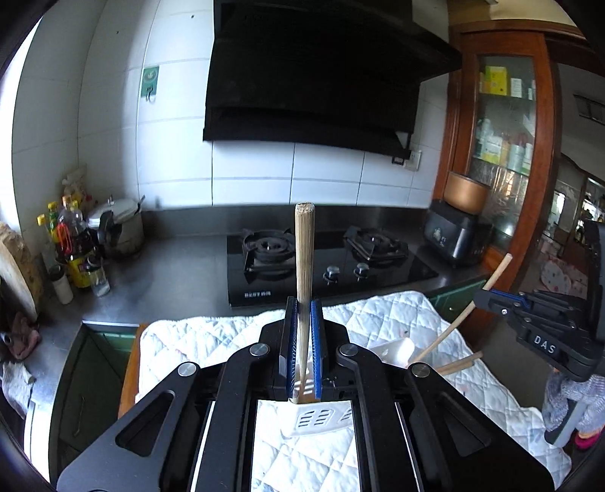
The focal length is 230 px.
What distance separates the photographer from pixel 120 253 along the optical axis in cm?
63.5

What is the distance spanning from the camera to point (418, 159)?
1076 mm

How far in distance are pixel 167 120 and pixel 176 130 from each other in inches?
2.35

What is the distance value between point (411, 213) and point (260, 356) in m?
1.288

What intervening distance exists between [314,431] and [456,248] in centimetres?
87.9

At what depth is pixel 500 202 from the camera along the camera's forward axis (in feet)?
2.769

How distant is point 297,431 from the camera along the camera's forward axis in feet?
0.854

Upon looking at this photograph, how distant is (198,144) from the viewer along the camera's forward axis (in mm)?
771

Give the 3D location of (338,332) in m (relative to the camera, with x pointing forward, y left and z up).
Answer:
(0.093, -0.014, -0.037)

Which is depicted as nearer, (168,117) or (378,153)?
(168,117)

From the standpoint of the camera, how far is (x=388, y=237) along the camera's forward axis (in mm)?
938

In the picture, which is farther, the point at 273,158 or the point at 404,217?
the point at 404,217

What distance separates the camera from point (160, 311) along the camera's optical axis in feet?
1.633

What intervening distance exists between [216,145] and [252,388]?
0.910 meters

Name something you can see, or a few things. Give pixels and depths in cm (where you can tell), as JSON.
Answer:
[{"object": "quilted white cloth", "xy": [235, 337], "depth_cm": 45.0}, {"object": "pale bamboo chopstick", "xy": [304, 265], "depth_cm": 10.5}, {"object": "gas stove", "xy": [325, 261]}, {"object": "range hood", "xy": [314, 76], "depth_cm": 68.9}, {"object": "pot", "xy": [121, 223], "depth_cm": 60.0}, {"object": "black rice cooker", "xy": [454, 235], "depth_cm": 83.3}]

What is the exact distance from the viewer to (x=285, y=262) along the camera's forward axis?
75.2 centimetres

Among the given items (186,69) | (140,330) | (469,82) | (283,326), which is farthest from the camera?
(469,82)

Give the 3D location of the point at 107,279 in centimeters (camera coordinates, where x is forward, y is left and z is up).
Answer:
(54.9, 64.0, -11.1)
